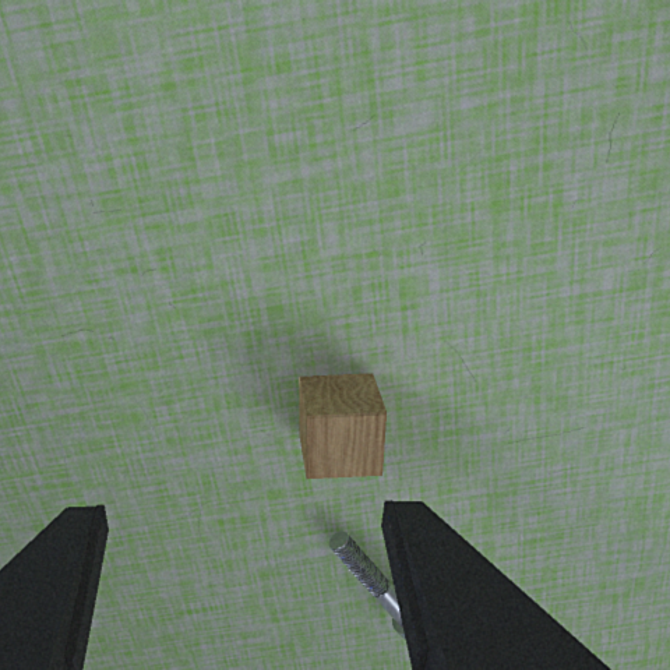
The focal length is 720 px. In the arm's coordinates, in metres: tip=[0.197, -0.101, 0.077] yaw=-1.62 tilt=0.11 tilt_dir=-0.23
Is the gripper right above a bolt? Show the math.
Bolt: at (367, 575)
Going straight down, the gripper lands at: (236, 312)
Error right in the image ≈ 0.043 m
Error up in the image ≈ -0.097 m
Image right, in the arm's axes = (cos(yaw), sin(yaw)) = (cos(-1.62), sin(-1.62)) = (-0.049, -0.999)
Image up, in the arm's axes = (-sin(yaw), cos(yaw)) = (0.999, -0.049)
Move = error right × image right + error up × image up = 0.043 × (-0.049, -0.999) + (-0.097) × (0.999, -0.049) = (-0.099, -0.038) m
Goal = tip + move = (0.197, -0.101) + (-0.099, -0.038) = (0.098, -0.139) m
Length of the move = √((-0.099)² + (-0.038)²) = 0.106 m
Lined up (within 0.02 m)? 0.106 ≥ 0.02, so no
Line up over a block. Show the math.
Block: at (342, 426)
Going straight down, the gripper lands at: (236, 312)
Error right in the image ≈ 0.028 m
Error up in the image ≈ -0.025 m
Image right, in the arm's axes = (cos(yaw), sin(yaw)) = (cos(-1.62), sin(-1.62)) = (-0.049, -0.999)
Image up, in the arm's axes = (-sin(yaw), cos(yaw)) = (0.999, -0.049)
Move = error right × image right + error up × image up = 0.028 × (-0.049, -0.999) + (-0.025) × (0.999, -0.049) = (-0.026, -0.027) m
Goal = tip + move = (0.197, -0.101) + (-0.026, -0.027) = (0.171, -0.128) m
Length of the move = √((-0.026)² + (-0.027)²) = 0.037 m
Lined up to begin with (within 0.02 m)? 0.037 ≥ 0.02, so no
